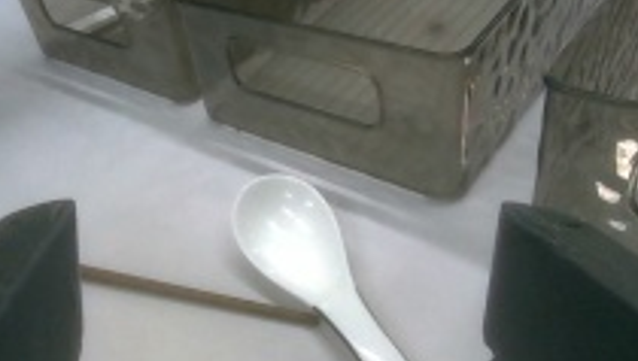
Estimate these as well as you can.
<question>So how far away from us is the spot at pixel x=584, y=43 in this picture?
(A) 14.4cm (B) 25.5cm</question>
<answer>B</answer>
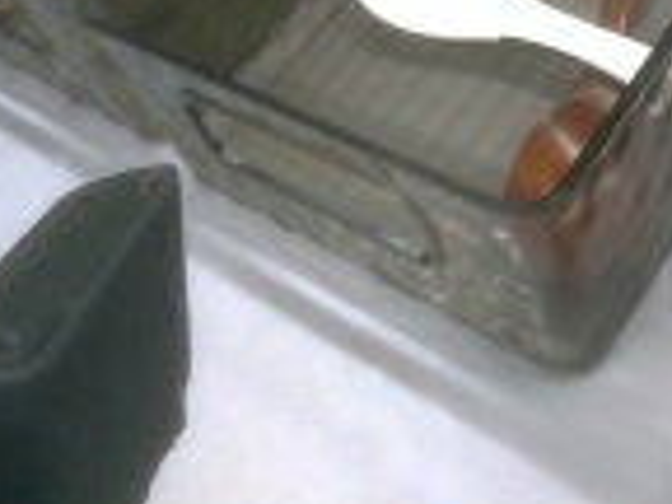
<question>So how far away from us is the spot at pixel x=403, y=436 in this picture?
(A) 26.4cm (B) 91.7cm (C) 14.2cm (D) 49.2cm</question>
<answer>A</answer>
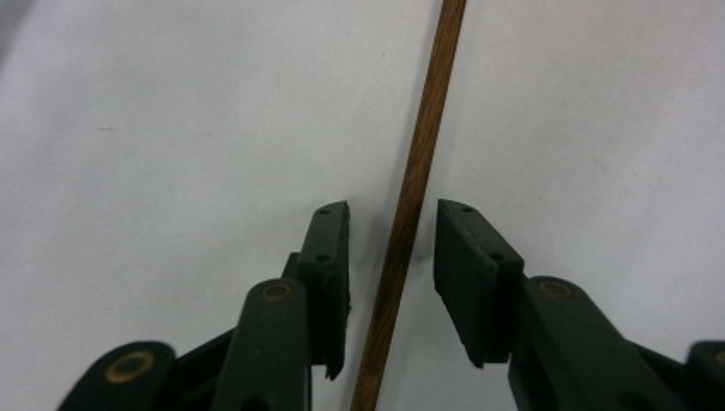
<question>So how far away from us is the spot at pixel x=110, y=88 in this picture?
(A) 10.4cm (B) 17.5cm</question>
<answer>A</answer>
